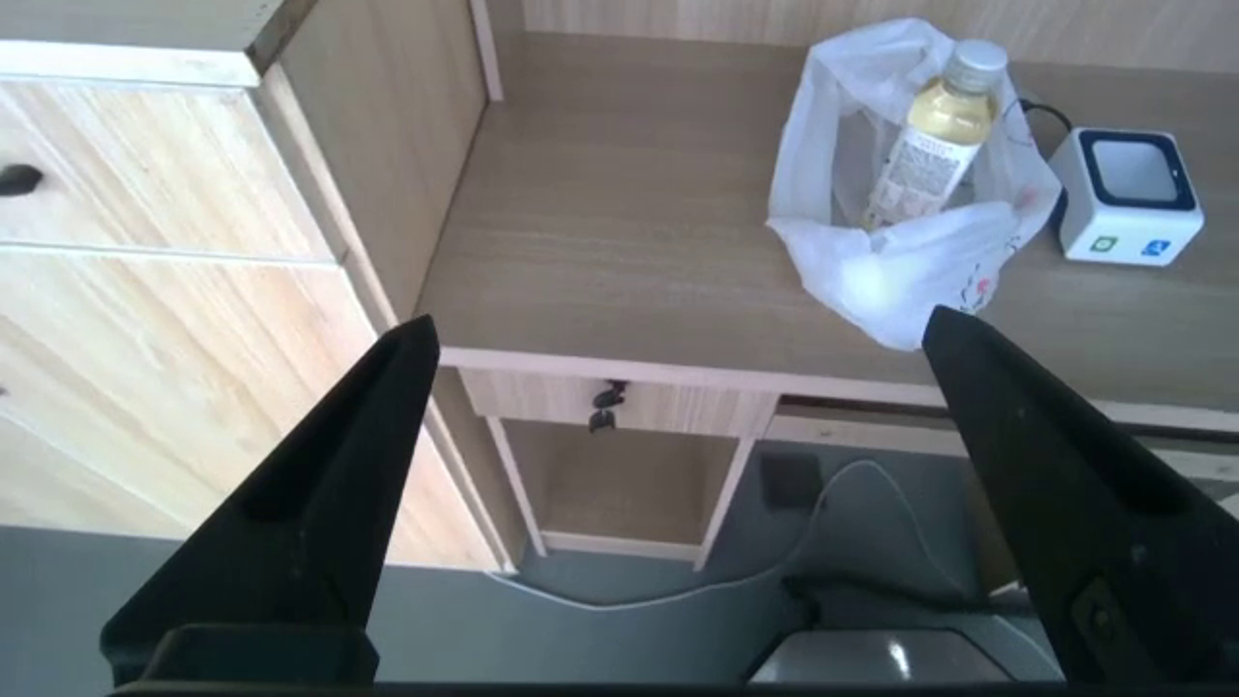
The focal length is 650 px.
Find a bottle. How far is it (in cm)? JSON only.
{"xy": [953, 115], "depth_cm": 48.4}
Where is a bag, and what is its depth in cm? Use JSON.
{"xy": [905, 270], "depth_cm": 45.8}
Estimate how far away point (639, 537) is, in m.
1.068
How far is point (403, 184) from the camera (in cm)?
50.6
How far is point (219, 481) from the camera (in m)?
0.815
